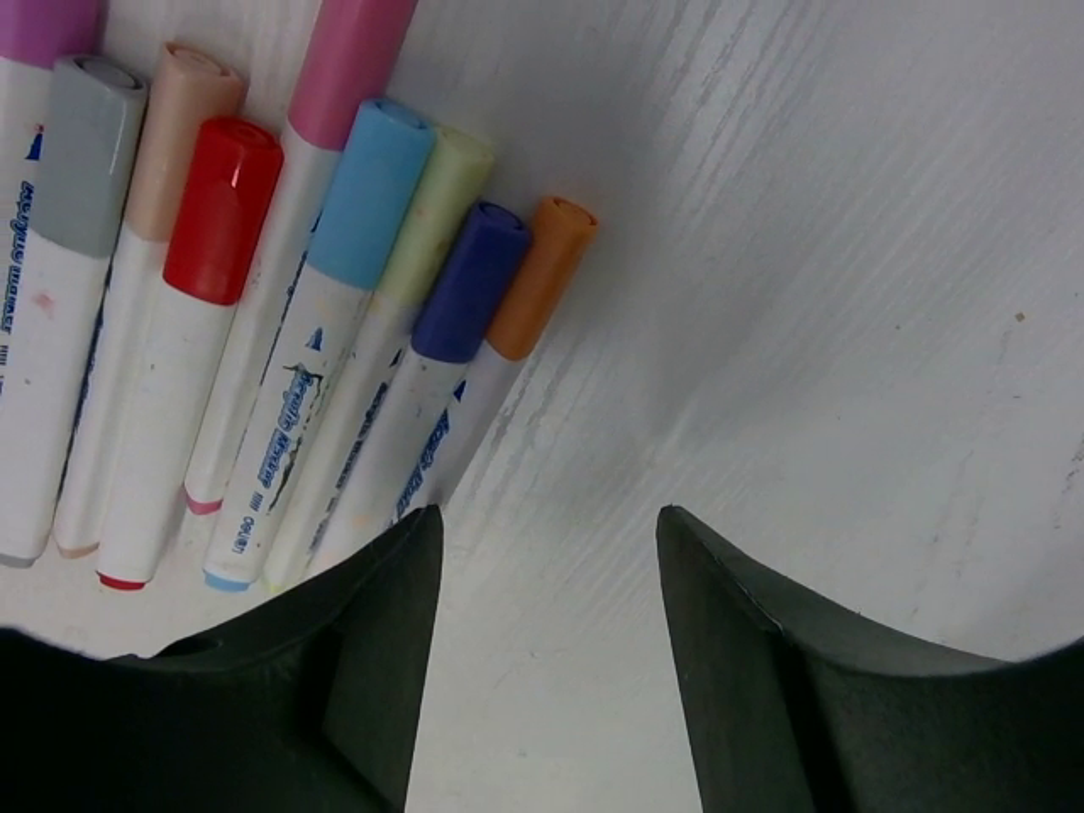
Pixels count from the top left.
* **width (the small blue cap at (495,237)):** 1.2 cm
* **distance camera to the orange cap at (563,227):** 12.1 cm
* **line length the small blue cap at (495,237) to the orange cap at (563,227):** 1.2 cm
